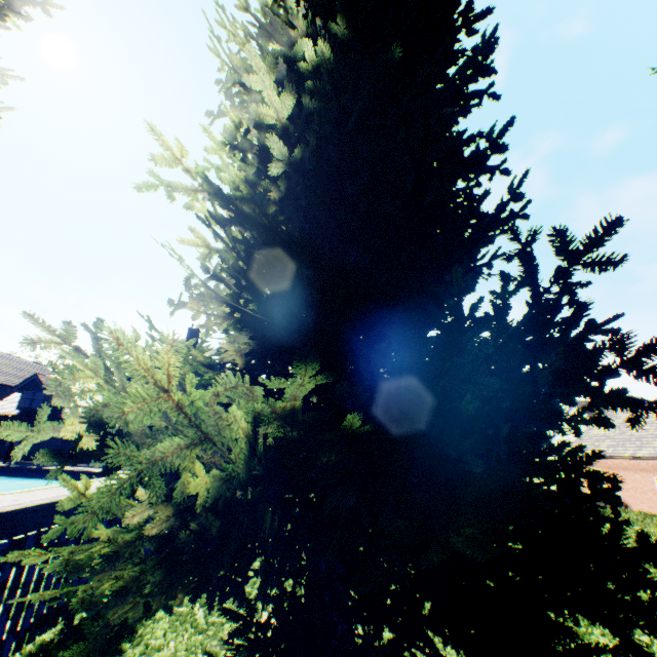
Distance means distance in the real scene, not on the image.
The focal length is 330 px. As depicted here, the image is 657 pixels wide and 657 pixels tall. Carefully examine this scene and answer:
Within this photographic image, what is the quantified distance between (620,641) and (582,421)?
47.8 inches

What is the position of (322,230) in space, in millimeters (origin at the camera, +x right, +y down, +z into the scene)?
(-47, -811, 2719)

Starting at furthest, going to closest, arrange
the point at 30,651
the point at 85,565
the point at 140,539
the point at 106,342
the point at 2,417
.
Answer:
the point at 2,417 > the point at 30,651 > the point at 140,539 > the point at 85,565 > the point at 106,342

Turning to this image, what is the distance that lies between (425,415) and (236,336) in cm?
200

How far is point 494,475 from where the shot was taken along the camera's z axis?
97.5 inches

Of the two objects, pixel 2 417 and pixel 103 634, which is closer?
pixel 103 634

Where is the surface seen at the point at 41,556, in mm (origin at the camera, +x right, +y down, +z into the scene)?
(-1948, 1551, 2230)

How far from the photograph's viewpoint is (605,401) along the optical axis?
6.95 feet

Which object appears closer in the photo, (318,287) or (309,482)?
(309,482)

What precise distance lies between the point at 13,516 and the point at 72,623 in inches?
304

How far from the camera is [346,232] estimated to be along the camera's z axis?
2877 millimetres

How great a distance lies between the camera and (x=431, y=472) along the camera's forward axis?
2.07 metres

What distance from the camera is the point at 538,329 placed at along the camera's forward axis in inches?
77.7

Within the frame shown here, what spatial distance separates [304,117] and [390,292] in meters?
1.82

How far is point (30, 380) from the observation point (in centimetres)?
2830

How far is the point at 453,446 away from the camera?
7.84ft

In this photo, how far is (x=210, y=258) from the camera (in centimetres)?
354

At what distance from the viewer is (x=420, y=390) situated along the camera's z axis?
2.21 meters

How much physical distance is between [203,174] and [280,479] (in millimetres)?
3362

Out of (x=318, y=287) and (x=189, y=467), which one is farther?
(x=318, y=287)

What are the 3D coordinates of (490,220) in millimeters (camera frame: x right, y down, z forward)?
(1967, -1317, 3996)

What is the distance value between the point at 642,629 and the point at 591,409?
122cm

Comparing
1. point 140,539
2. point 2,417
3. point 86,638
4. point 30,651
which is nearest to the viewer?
point 140,539
